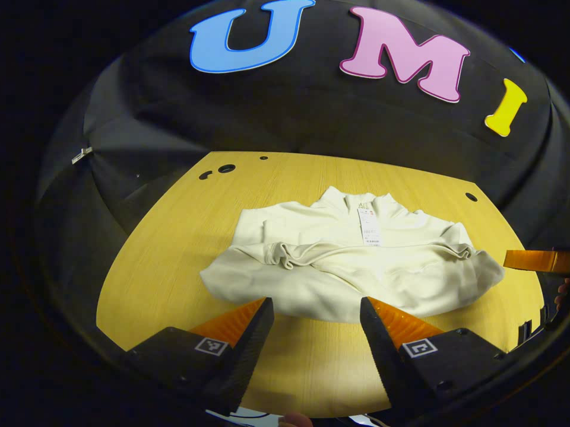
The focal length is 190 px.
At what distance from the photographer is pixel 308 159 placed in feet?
1.940

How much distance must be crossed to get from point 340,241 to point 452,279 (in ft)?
0.702

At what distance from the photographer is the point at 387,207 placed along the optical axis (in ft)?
1.240

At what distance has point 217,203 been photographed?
1.424ft

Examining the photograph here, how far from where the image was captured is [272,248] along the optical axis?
27.6cm

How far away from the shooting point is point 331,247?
276 mm

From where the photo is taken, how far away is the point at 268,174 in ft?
1.718

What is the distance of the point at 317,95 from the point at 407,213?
0.404 m

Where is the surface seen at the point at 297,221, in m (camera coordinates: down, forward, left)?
(0.017, 0.362, -0.024)

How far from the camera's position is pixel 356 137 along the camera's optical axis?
1.641 ft

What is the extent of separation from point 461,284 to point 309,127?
1.860 feet

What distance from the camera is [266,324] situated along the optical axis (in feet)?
0.371

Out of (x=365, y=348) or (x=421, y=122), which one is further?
(x=421, y=122)

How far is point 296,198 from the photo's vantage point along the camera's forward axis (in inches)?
17.19

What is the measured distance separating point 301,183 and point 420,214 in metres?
0.305

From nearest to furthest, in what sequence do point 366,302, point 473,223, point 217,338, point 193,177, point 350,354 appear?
1. point 217,338
2. point 366,302
3. point 350,354
4. point 473,223
5. point 193,177

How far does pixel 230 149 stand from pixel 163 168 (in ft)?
0.942

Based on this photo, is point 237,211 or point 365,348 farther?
point 237,211

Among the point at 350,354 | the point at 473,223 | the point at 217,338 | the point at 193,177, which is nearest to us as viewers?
the point at 217,338

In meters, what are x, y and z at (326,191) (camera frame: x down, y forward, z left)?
(-0.057, 0.428, -0.094)

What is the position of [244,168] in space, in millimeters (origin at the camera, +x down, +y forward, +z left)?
(-156, 559, 126)

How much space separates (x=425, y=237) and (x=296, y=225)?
0.271 m

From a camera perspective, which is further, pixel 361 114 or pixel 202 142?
pixel 202 142
